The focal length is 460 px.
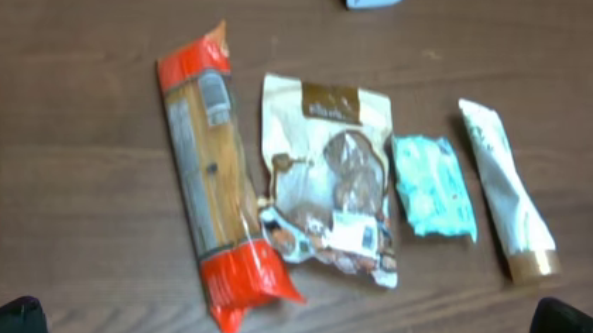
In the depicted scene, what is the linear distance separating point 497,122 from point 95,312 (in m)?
0.477

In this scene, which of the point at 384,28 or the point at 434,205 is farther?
the point at 384,28

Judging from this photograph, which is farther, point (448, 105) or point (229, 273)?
point (448, 105)

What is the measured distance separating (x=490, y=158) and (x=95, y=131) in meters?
0.427

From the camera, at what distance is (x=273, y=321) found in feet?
1.405

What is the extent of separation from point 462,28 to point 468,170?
22.3cm

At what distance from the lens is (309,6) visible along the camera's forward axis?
0.602 meters

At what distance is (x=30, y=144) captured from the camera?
44.4 centimetres

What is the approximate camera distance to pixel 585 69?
667 millimetres

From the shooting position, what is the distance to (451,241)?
1.651 ft

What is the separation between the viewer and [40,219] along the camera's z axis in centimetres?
41.8

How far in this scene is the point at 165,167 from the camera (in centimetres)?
46.7

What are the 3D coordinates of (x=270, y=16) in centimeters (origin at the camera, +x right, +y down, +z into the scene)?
(-3.3, -19.2, 58.1)

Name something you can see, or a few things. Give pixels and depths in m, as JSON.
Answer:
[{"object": "white tube", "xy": [506, 194], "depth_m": 0.502}, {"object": "orange-ended long packet", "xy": [215, 194], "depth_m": 0.418}, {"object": "small teal packet", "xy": [434, 188], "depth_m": 0.496}, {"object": "brown snack pouch", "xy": [331, 181], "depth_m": 0.479}]

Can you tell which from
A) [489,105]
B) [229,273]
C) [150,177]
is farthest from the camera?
[489,105]

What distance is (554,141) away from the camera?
1.955 ft

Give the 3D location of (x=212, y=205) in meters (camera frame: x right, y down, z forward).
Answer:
(-0.076, 0.035, 0.415)

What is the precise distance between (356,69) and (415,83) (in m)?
0.079
